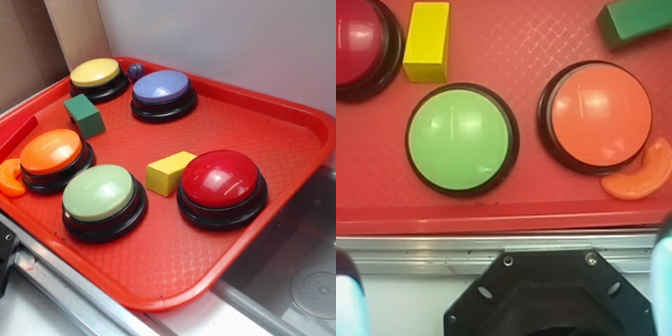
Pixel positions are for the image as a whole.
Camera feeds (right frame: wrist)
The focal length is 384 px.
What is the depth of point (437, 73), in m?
0.293
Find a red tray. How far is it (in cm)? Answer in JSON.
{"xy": [498, 199], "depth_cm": 29.5}
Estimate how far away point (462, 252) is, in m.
0.291
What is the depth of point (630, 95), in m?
0.273
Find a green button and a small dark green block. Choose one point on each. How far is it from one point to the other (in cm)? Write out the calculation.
Green button: pixel (460, 139), depth ≈ 26.7 cm
Small dark green block: pixel (647, 13), depth ≈ 27.5 cm
Gap in the image plane ≈ 16.2 cm
Depth gap = 27.5 - 26.7 = 0.8 cm
Distance = sqrt(gap in the image plane^2 + depth gap^2) = sqrt(16.2^2 + 0.8^2) = 16.2 cm
